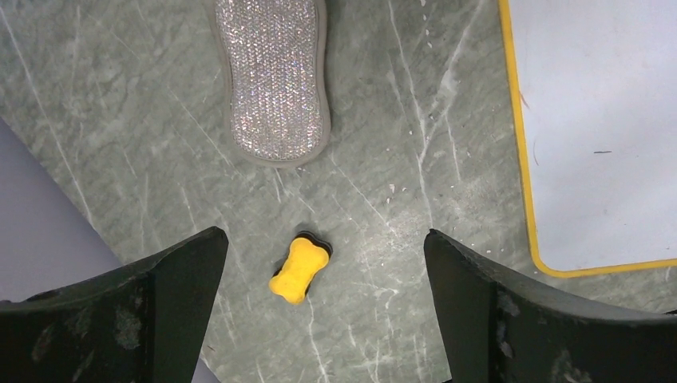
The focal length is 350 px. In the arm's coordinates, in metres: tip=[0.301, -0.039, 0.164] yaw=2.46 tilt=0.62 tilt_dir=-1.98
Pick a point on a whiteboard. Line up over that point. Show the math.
Whiteboard: at (591, 49)
Going straight down, the gripper lands at: (366, 162)
Error right in the image ≈ 0.156 m
Error up in the image ≈ 0.089 m
Image right, in the arm's axes = (cos(yaw), sin(yaw)) = (cos(2.46), sin(2.46)) = (-0.777, 0.630)
Image up, in the arm's axes = (-sin(yaw), cos(yaw)) = (-0.630, -0.777)
Move = error right · image right + error up · image up = 0.156 · (-0.777, 0.630) + 0.089 · (-0.630, -0.777) = (-0.177, 0.029) m
New position = tip + move = (0.301, -0.039) + (-0.177, 0.029) = (0.124, -0.010) m
Distance to move = √((-0.177)² + 0.029²) = 0.179 m
Lined up already (within 0.02 m)? 0.179 ≥ 0.02, so no
